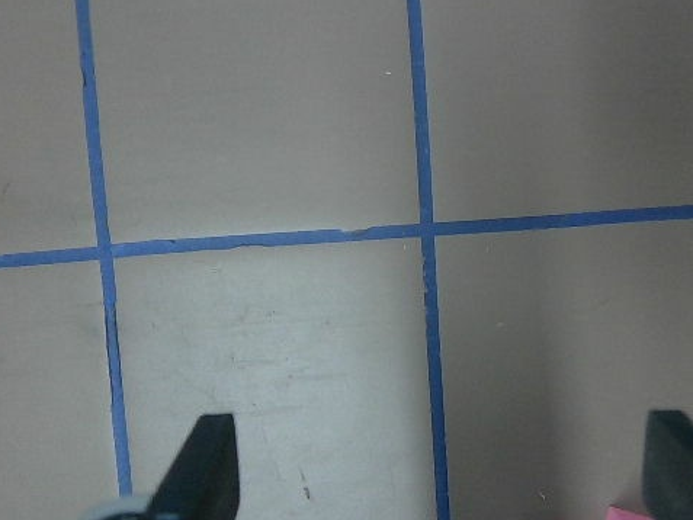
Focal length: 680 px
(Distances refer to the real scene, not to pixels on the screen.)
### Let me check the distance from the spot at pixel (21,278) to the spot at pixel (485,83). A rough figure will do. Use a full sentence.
Between the spot at pixel (21,278) and the spot at pixel (485,83), the distance is 371 mm.

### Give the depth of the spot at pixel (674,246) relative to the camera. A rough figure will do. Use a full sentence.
Along the camera's viewing axis, the spot at pixel (674,246) is 486 mm out.

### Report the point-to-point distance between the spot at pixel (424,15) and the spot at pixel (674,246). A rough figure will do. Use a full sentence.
From the spot at pixel (424,15) to the spot at pixel (674,246) it is 249 mm.

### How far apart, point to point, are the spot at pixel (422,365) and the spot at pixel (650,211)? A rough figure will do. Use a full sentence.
As the crow flies, the spot at pixel (422,365) to the spot at pixel (650,211) is 203 mm.

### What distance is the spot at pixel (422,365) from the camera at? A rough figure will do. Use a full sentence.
Relative to the camera, the spot at pixel (422,365) sits at a depth of 504 mm.

